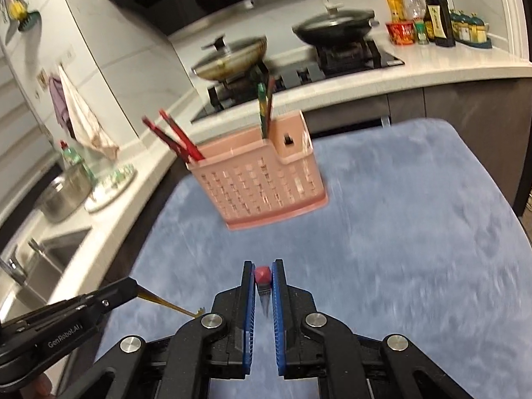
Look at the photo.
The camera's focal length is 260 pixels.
Of the blue cloth at (416,248) and the pink perforated utensil holder, which one is farther from the camera? The pink perforated utensil holder is further away.
For my lab report, what is the width of the pink perforated utensil holder? 7.0 inches wide.
Could you estimate how far the red chopstick at (193,150) is from the camera? Around 16.2 inches.
